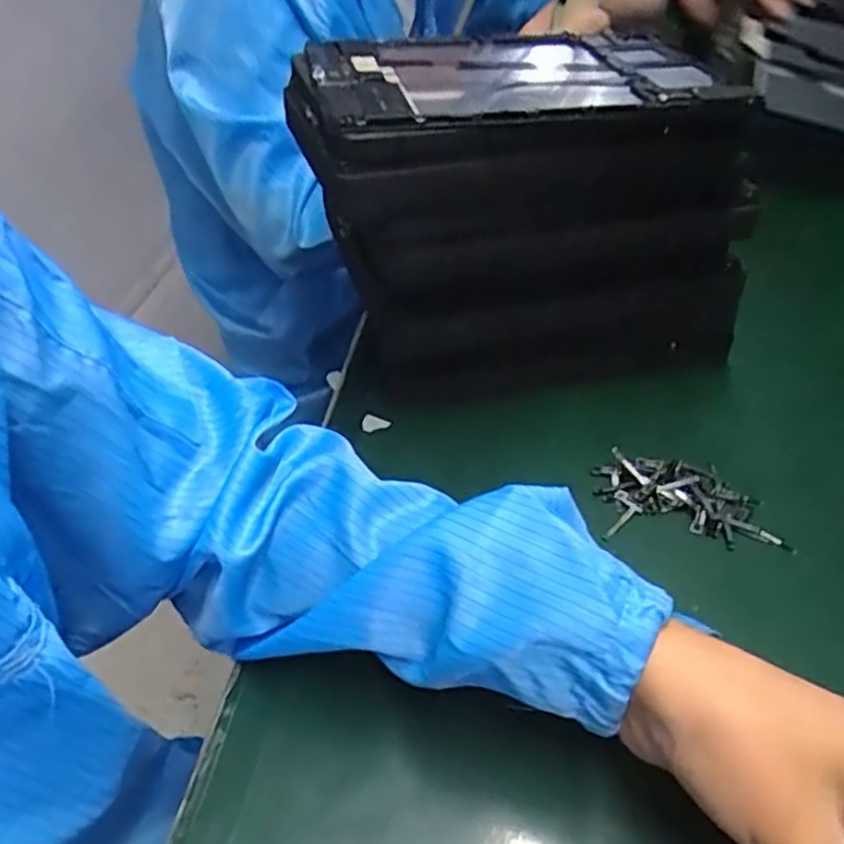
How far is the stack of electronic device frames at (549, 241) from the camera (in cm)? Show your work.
Edges: (283, 107), (758, 110)
Physical size ≈ 31.9 cm
Size in the image = √((758 − 283)² + (110 − 107)²) = 475 px
Focal length ≈ 720 px
Depth = focal length × physical size ÷ size in the image = 720 × 31.9 ÷ 475 = 48.4 cm
